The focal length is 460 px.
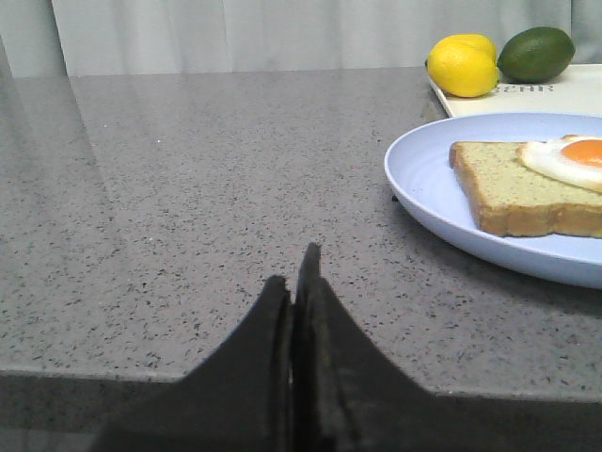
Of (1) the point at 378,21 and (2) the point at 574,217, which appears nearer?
(2) the point at 574,217

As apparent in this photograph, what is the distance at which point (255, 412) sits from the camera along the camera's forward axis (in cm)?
6.0

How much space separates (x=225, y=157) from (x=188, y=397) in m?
0.371

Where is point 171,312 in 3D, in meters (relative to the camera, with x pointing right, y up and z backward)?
(-0.065, -0.054, -0.232)

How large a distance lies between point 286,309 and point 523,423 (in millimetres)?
127

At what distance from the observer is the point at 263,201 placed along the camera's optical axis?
33.7 centimetres

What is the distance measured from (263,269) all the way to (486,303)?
0.117 metres

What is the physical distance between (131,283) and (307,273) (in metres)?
0.167

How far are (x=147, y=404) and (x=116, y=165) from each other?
395mm

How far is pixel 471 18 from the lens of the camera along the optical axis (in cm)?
70.3

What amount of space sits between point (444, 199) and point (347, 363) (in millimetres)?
257

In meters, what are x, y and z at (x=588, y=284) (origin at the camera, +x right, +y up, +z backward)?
(0.129, -0.036, -0.209)

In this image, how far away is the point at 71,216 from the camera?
33.5cm

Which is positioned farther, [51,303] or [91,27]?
[91,27]

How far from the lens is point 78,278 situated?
264 millimetres

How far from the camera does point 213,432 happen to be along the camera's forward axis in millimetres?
55

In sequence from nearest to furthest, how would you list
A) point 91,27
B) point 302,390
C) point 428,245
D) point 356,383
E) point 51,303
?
point 356,383 < point 302,390 < point 51,303 < point 428,245 < point 91,27

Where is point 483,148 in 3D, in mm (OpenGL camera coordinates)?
(133, 42, -340)

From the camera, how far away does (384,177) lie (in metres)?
0.364

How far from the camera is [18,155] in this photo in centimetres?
46.0

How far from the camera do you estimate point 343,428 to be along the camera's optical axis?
0.198ft

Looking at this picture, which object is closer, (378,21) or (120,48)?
(378,21)

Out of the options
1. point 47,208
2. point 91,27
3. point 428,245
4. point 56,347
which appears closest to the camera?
point 56,347
